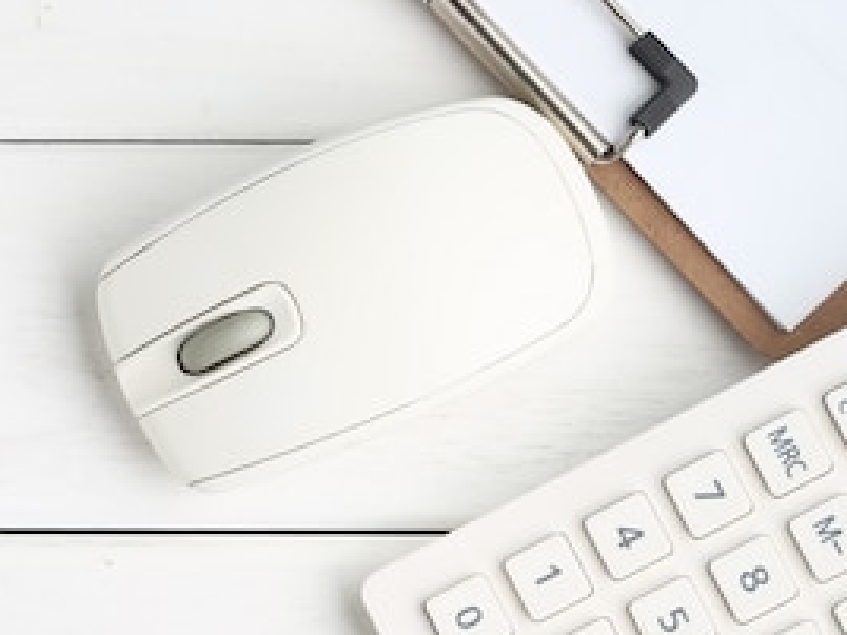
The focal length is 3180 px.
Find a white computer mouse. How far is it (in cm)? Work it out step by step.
Position in the image: (352, 289)
Edge pixels: (124, 390), (586, 175)
Size in the image = sqrt((586 - 124)^2 + (390 - 175)^2) = 510 px
Physical size ≈ 9.8 cm
Depth = focal length * physical size / size in the image = 3180 * 9.8 / 510 = 61.1 cm
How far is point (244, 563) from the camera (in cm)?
64.6
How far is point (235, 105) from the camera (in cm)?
65.0
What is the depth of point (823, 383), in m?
0.625
